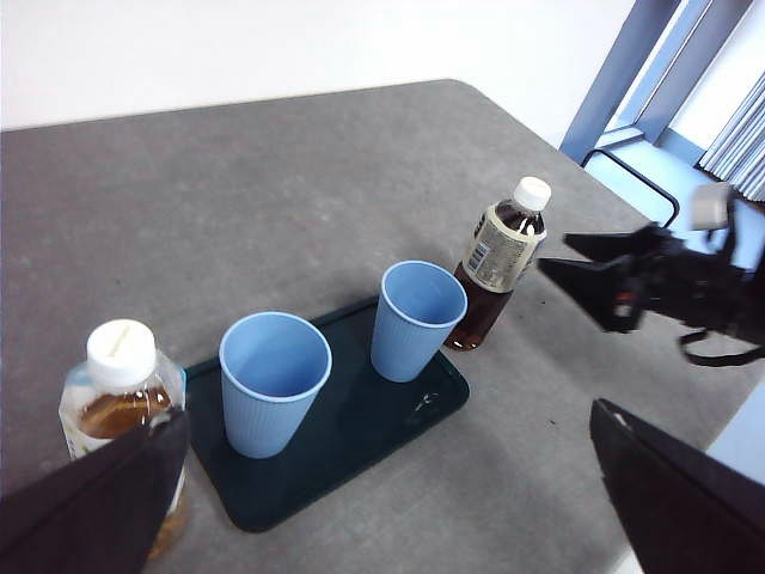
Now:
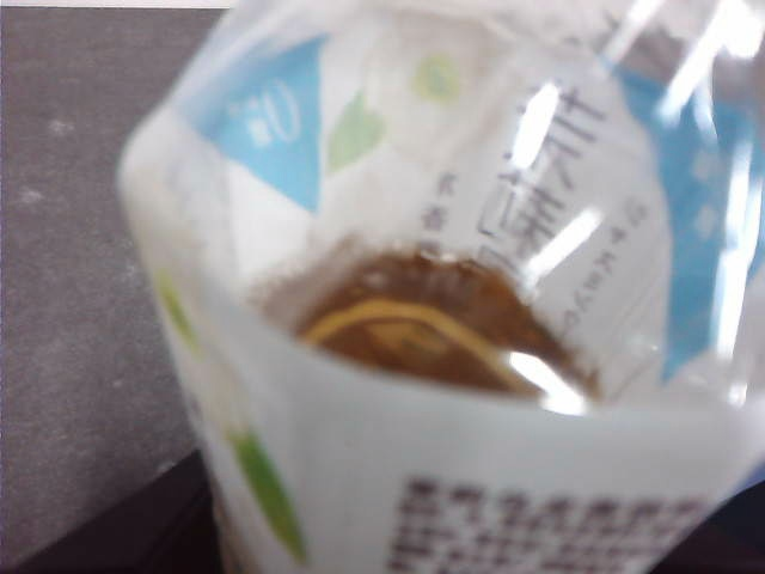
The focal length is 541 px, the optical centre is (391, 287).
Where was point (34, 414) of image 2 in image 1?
out of view
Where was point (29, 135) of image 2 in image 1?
out of view
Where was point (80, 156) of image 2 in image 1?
out of view
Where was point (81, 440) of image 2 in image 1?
out of view
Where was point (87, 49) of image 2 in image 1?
out of view
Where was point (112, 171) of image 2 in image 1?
out of view
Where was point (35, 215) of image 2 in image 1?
out of view
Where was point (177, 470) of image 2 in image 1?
on the gripper
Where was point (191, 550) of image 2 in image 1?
on the gripper
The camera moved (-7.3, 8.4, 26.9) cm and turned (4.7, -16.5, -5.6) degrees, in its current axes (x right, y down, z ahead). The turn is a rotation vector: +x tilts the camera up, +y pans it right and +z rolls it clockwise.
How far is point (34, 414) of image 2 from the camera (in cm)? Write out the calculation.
Same point in image 1: out of view, so can't triangulate
Depth ≈ 20.8 cm
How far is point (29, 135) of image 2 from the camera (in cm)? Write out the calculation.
Same point in image 1: out of view, so can't triangulate
Depth ≈ 33.8 cm
